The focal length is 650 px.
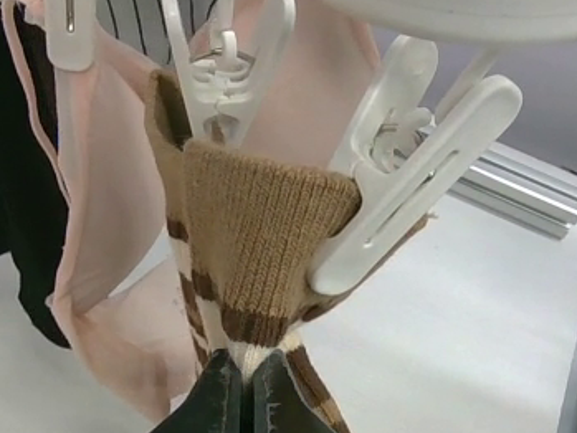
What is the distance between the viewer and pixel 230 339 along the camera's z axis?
13.6cm

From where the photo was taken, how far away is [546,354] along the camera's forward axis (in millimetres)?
591

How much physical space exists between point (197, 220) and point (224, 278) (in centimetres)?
1.3

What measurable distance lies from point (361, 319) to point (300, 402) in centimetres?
48.0

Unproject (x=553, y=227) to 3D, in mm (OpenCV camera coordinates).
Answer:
(269, 13, 681)

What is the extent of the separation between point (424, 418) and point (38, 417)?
1.011 feet

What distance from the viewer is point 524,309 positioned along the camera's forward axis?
619mm

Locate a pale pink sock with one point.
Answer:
(104,167)

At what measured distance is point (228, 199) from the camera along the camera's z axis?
0.13m

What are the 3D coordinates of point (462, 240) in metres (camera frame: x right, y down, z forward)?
(0.172, 0.025, 0.659)

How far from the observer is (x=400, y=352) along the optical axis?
1.849ft

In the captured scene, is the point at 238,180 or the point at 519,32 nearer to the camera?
the point at 519,32

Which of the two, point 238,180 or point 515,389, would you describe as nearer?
point 238,180

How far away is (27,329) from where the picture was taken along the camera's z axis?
50.9cm

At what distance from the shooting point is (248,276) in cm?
13.2

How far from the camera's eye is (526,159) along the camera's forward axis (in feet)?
2.46

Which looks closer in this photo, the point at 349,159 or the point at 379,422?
the point at 349,159
